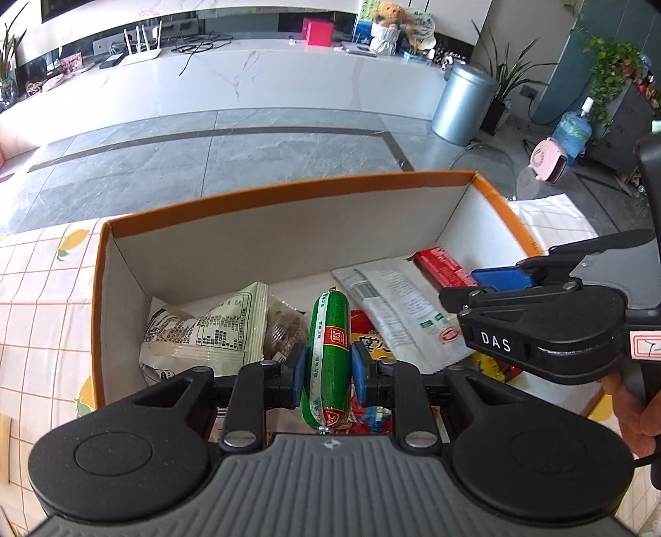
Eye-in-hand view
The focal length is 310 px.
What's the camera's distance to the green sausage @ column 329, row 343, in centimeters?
roughly 14.1 cm
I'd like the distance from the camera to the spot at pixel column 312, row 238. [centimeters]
roughly 23.8 cm
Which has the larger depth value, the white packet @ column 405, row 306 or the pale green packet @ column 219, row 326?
the white packet
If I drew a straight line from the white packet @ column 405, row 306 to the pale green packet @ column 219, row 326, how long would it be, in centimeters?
roughly 14.4 cm
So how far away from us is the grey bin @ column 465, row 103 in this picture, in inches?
roughly 46.2 in
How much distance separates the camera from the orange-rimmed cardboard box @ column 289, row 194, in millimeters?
roughly 193 mm
